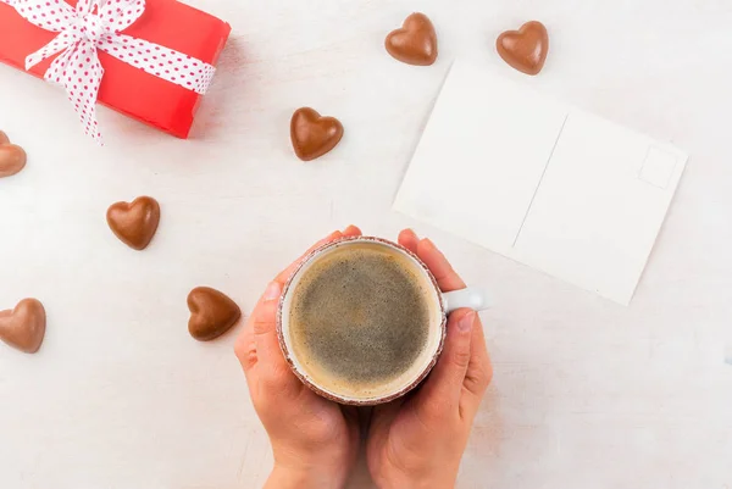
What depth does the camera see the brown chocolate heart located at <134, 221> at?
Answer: 64.6 cm
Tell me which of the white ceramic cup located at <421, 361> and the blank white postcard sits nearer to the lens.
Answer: the white ceramic cup
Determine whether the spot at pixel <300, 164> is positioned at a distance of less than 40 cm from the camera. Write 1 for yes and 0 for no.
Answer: 0
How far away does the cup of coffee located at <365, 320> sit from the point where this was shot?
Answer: 52.8 cm
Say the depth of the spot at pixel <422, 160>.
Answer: 65.8 cm
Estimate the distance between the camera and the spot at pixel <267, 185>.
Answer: 66.1 cm
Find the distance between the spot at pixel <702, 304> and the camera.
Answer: 65.1 cm
